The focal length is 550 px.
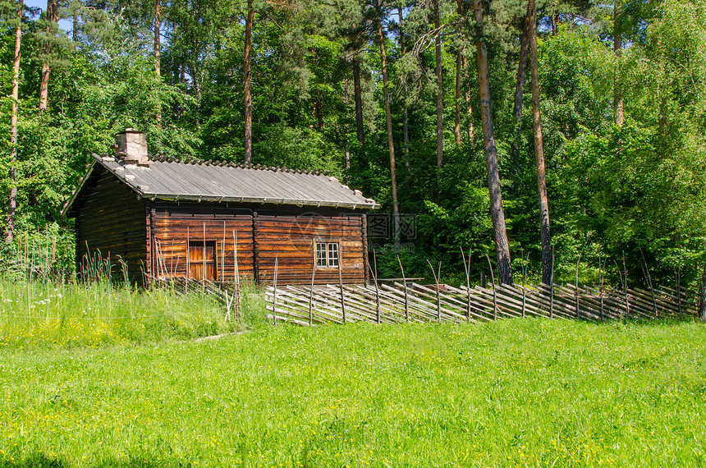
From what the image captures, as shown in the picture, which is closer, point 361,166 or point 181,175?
point 181,175

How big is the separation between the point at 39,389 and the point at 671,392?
25.1 feet

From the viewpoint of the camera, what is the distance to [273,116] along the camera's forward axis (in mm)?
36094

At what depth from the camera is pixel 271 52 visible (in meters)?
35.9

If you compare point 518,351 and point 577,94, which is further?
point 577,94

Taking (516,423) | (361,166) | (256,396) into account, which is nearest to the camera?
(516,423)

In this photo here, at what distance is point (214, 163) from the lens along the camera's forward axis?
20.7 metres

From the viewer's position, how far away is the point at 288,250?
62.5 feet

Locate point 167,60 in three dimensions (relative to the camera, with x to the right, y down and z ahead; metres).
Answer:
(-12.27, -11.51, 36.44)

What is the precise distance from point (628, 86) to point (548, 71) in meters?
13.9

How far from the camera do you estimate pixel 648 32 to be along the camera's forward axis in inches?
625

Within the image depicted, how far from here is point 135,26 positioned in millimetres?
34594

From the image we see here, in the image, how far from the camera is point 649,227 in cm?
1605

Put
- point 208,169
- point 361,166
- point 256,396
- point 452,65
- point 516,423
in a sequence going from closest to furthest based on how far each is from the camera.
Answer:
point 516,423 < point 256,396 < point 208,169 < point 361,166 < point 452,65

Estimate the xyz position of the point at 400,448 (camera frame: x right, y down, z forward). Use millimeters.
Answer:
(411, 1869, 4785)

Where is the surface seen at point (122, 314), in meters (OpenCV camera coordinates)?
(-4.76, 1.65, 11.36)

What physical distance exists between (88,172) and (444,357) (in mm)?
14924

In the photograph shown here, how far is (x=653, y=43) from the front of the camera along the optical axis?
52.1ft

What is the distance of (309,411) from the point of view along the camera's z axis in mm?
5855

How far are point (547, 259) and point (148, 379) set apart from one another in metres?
15.2

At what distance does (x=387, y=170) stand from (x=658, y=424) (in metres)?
27.0

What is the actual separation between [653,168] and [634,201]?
2.35 meters

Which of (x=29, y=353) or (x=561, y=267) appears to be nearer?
(x=29, y=353)
